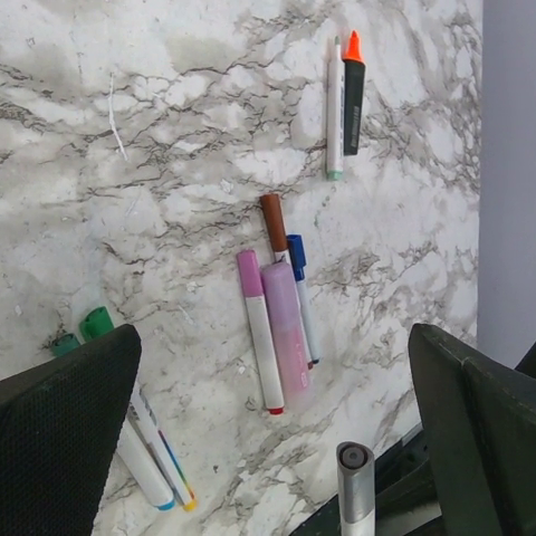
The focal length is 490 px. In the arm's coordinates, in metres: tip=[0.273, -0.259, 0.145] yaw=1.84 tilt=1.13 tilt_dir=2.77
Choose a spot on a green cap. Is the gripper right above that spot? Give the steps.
Green cap: at (99, 318)
Going straight down, the gripper lands at: (61, 301)
Offset right in the picture ~ 0.014 m
Offset up in the picture ~ -0.009 m
Picture right, in the arm's axes = (cos(yaw), sin(yaw)) = (cos(1.84), sin(1.84)) = (-0.266, 0.964)
Picture up, in the arm's axes = (-sin(yaw), cos(yaw)) = (-0.964, -0.266)
Move = offset right * picture right + offset up * picture up = 0.014 * (-0.266, 0.964) + (-0.009) * (-0.964, -0.266) = (0.005, 0.016) m
Goal = tip + move = (0.273, -0.259) + (0.005, 0.016) = (0.278, -0.243) m
Distance to move = sqrt(0.005**2 + 0.016**2) = 0.017 m
Lined up (within 0.02 m)? 0.017 < 0.02, so yes
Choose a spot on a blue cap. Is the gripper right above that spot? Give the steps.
Blue cap: at (294, 239)
Going straight down, the gripper lands at: (61, 301)
Offset right in the picture ~ 0.163 m
Offset up in the picture ~ 0.031 m
Picture right, in the arm's axes = (cos(yaw), sin(yaw)) = (cos(1.84), sin(1.84)) = (-0.266, 0.964)
Picture up, in the arm's axes = (-sin(yaw), cos(yaw)) = (-0.964, -0.266)
Move = offset right * picture right + offset up * picture up = 0.163 * (-0.266, 0.964) + 0.031 * (-0.964, -0.266) = (-0.073, 0.149) m
Goal = tip + move = (0.273, -0.259) + (-0.073, 0.149) = (0.200, -0.110) m
Distance to move = sqrt((-0.073)**2 + 0.149**2) = 0.166 m
Lined up (within 0.02 m)? 0.166 >= 0.02, so no
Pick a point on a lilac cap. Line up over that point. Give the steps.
Lilac cap: at (251, 284)
Going straight down, the gripper lands at: (61, 301)
Offset right in the picture ~ 0.123 m
Offset up in the picture ~ 0.000 m
Picture right, in the arm's axes = (cos(yaw), sin(yaw)) = (cos(1.84), sin(1.84)) = (-0.266, 0.964)
Picture up, in the arm's axes = (-sin(yaw), cos(yaw)) = (-0.964, -0.266)
Move = offset right * picture right + offset up * picture up = 0.123 * (-0.266, 0.964) + 0.000 * (-0.964, -0.266) = (-0.033, 0.119) m
Goal = tip + move = (0.273, -0.259) + (-0.033, 0.119) = (0.240, -0.140) m
Distance to move = sqrt((-0.033)**2 + 0.119**2) = 0.123 m
Lined up to begin with (within 0.02 m)? 0.123 >= 0.02, so no
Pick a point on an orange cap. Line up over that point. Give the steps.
Orange cap: at (353, 55)
Going straight down, the gripper lands at: (61, 301)
Offset right in the picture ~ 0.233 m
Offset up in the picture ~ 0.179 m
Picture right, in the arm's axes = (cos(yaw), sin(yaw)) = (cos(1.84), sin(1.84)) = (-0.266, 0.964)
Picture up, in the arm's axes = (-sin(yaw), cos(yaw)) = (-0.964, -0.266)
Move = offset right * picture right + offset up * picture up = 0.233 * (-0.266, 0.964) + 0.179 * (-0.964, -0.266) = (-0.235, 0.177) m
Goal = tip + move = (0.273, -0.259) + (-0.235, 0.177) = (0.038, -0.082) m
Distance to move = sqrt((-0.235)**2 + 0.177**2) = 0.294 m
Lined up to begin with (within 0.02 m)? 0.294 >= 0.02, so no
